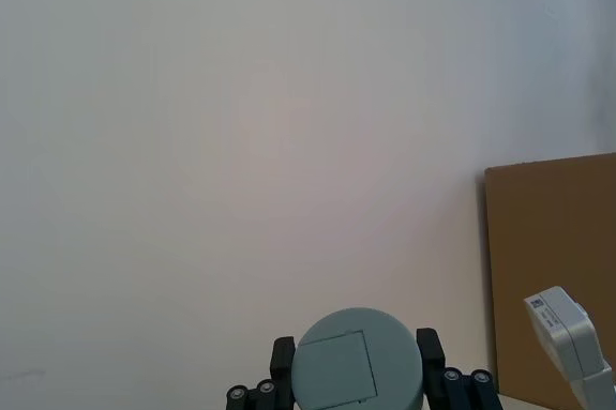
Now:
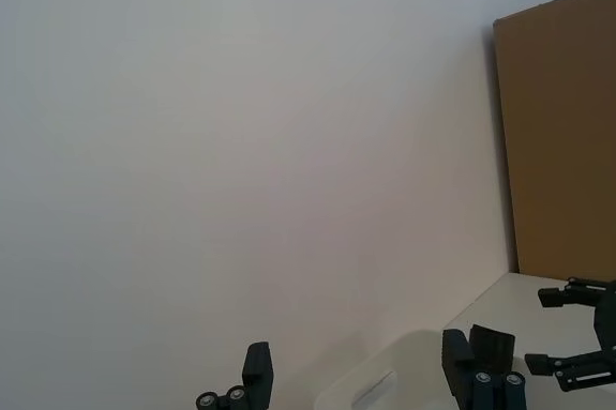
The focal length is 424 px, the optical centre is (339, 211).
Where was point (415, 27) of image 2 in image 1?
[419, 171]
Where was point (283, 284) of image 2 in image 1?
hidden
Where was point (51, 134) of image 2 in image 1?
[124, 246]
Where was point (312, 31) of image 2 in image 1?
[336, 172]
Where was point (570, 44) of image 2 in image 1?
[548, 199]
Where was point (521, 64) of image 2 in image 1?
[507, 208]
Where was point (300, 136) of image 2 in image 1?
[316, 258]
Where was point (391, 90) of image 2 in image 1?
[395, 222]
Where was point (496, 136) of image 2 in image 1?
[483, 265]
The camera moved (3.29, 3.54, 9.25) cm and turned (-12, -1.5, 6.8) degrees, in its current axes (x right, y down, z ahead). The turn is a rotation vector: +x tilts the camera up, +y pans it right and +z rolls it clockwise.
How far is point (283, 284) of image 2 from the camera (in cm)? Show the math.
In image 1: hidden, so can't triangulate
Depth ≈ 53.2 cm
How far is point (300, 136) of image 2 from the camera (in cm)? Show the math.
In image 1: (316, 258)
Lens distortion: small
Without the rotation = (316, 258) rotated by (12, 1.5, -6.8) degrees = (328, 171)
Disparity in y = 171 - 136 = 35 px
Pixels from centre = 171 - 211 = -40 px
Depth = (focal length · move down - pixels from centre · move ahead) / disparity = (424 · 3.54 - (-40) · 9.25) / 35 = (1500.96 - (-370)) / 35 = 1870.96 / 35 = 53.5 cm
